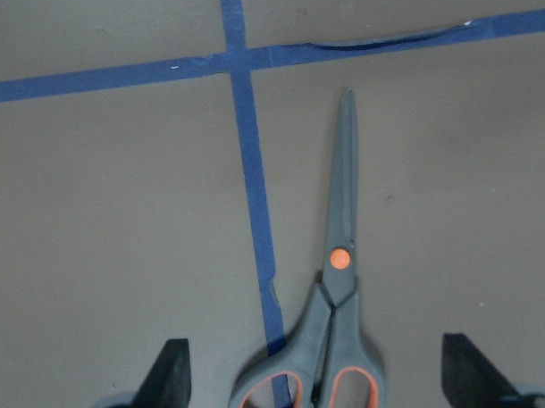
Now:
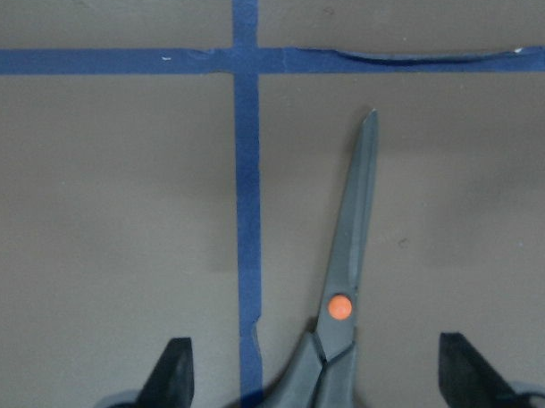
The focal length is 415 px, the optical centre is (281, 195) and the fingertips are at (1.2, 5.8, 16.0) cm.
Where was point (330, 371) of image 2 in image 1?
[338, 314]
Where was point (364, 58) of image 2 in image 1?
[336, 46]
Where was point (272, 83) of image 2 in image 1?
[263, 77]
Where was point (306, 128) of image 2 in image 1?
[295, 110]
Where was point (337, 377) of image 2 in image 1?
[344, 318]
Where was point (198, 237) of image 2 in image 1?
[216, 213]
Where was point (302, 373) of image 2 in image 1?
[314, 318]
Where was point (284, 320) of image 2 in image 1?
[296, 274]
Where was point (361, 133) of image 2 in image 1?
[341, 109]
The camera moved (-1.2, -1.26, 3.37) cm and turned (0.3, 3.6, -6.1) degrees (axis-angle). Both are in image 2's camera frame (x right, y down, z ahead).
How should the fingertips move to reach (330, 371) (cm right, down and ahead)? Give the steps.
Same point in image 1: (338, 314)
Lens distortion: small
Corrected for the turn = (338, 314) rotated by (-0.3, -3.6, 6.1) degrees = (299, 320)
Disparity in y = 320 − 371 = -51 px
Pixels from centre = 320 − 195 = 125 px
Depth = (focal length × move down − pixels from centre × move ahead) ÷ disparity = (415 × (-1.26) − 125 × 3.37) ÷ (-51) = (-522.9 − 421.25) ÷ (-51) = -944.15 ÷ (-51) = 18.5 cm
Right of the camera = (x − centre x) × depth ÷ focal length = (330 − 281) × 18.5 ÷ 415 = 2.2 cm
Down from the camera = (y − centre y) × depth ÷ focal length = (371 − 195) × 18.5 ÷ 415 = 7.8 cm
From the fingertips = (right, down, depth) − fingertips = (2.2, 7.8, 18.5) − (1.2, 5.8, 16.0) = (1.0, 2.0, 2.5) cm
Between the fingers? no
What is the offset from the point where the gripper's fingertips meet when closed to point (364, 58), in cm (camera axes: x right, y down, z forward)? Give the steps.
Same point in image 1: (336, 46)
Lens distortion: small
Corrected for the turn = (336, 46) rotated by (-0.3, -3.6, 6.1) degrees = (325, 55)
Disparity in x = 325 − 364 = -39 px
Pixels from centre = 325 − 281 = 44 px
Depth = (focal length × move right − pixels from centre × move ahead) ÷ disparity = (415 × (-1.2) − 44 × 3.37) ÷ (-39) = (-498 − 148.28) ÷ (-39) = -646.28 ÷ (-39) = 16.6 cm
Right of the camera = (x − centre x) × depth ÷ focal length = (364 − 281) × 16.6 ÷ 415 = 3.3 cm
Down from the camera = (y − centre y) × depth ÷ focal length = (58 − 195) × 16.6 ÷ 415 = -5.5 cm
From the fingertips = (right, down, depth) − fingertips = (3.3, -5.5, 16.6) − (1.2, 5.8, 16.0) = (2.1, -11.3, 0.6) cm
Between the fingers? no
